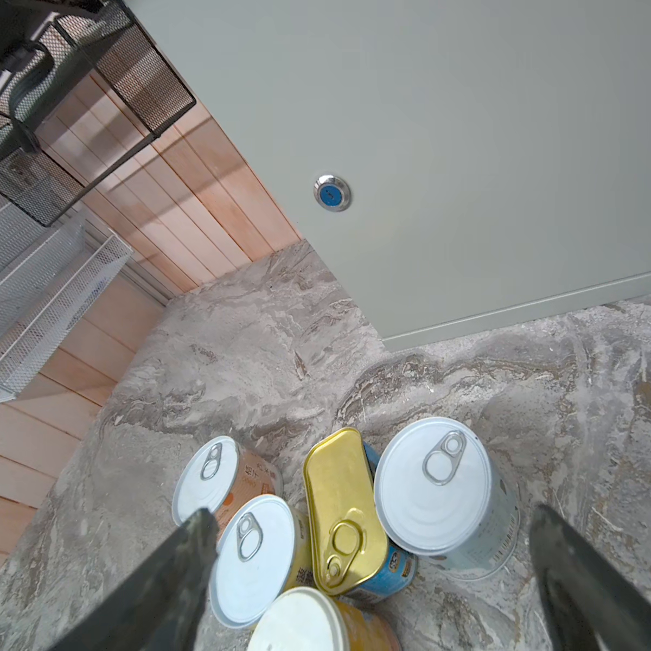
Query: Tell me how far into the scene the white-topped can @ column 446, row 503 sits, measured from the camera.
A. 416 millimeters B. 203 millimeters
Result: B.
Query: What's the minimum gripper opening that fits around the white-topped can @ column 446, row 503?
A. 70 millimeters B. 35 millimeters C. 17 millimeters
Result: A.
